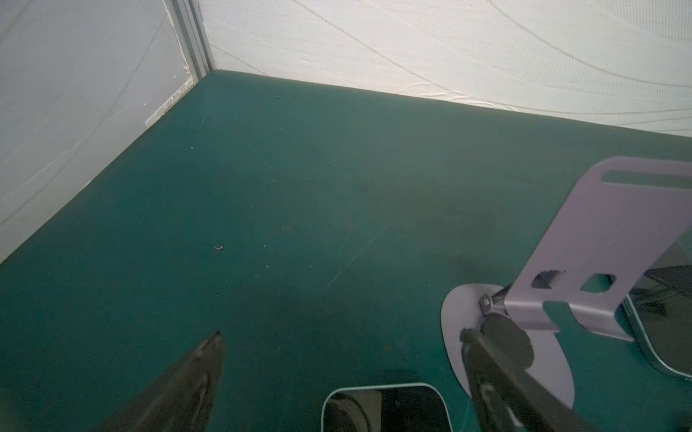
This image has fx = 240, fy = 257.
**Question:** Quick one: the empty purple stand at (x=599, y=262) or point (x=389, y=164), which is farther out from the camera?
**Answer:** Point (x=389, y=164), it's more distant.

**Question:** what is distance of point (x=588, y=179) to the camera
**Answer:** Somewhere near 9.4 centimetres.

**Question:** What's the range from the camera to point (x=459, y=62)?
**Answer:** 36.3 centimetres.

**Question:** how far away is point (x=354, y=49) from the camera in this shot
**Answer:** 37.4 centimetres or so.

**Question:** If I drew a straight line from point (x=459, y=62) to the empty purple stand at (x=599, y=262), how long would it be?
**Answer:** 34.0 centimetres

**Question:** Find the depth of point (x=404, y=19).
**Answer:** Roughly 33.8 centimetres.

